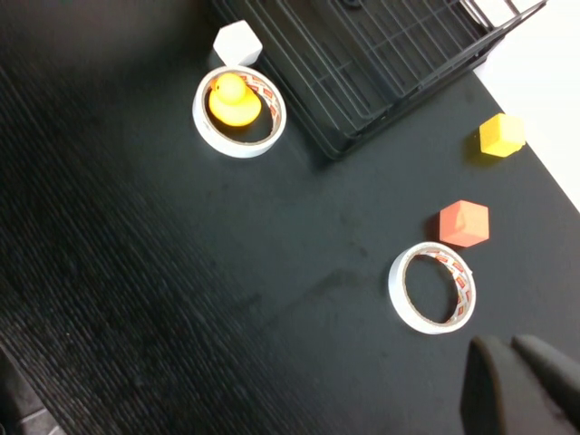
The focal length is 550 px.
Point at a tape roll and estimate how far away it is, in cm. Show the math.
Position in the image: (432, 287)
Edge pixels: (420, 243), (443, 332)
Apparent span = √((443 − 420)² + (332 − 243)²) = 92 px
Physical span ≈ 9.2 cm
Depth = focal length × physical span / apparent span = 550 × 9.2 / 92 = 55.0 cm
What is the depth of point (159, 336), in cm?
46.1
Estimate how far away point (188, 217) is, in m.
0.500
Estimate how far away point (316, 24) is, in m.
0.609
